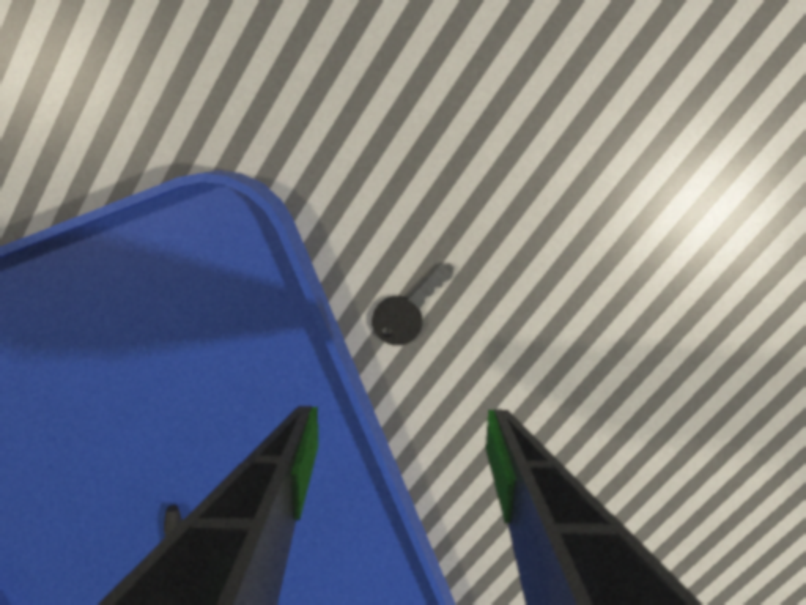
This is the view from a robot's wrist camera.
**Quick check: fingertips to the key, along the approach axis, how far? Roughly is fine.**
About 7 cm along the axis.

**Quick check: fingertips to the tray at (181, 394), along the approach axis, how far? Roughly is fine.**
About 7 cm along the axis.

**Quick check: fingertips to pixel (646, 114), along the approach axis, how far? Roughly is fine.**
About 8 cm along the axis.

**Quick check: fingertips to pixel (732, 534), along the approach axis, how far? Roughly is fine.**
About 7 cm along the axis.

